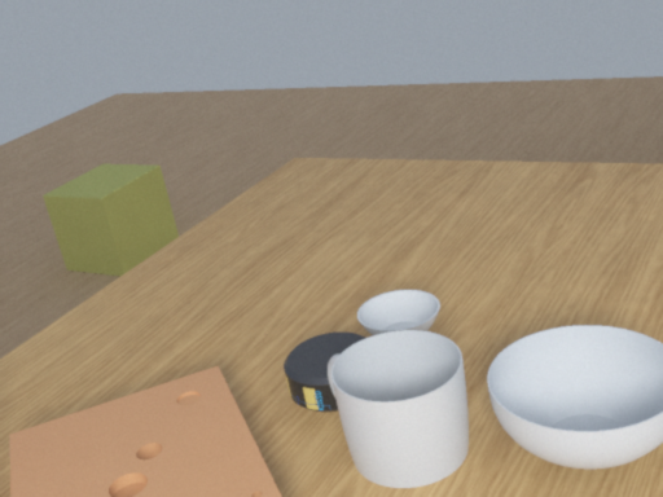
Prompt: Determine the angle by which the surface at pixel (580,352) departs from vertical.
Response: 18 degrees

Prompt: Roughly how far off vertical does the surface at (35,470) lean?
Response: 90 degrees

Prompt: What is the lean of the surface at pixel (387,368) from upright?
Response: 2 degrees

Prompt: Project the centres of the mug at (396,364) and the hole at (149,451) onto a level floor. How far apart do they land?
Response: 0.201m

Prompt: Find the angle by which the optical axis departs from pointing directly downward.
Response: 66 degrees

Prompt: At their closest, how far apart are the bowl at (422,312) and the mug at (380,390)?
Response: 0.086m

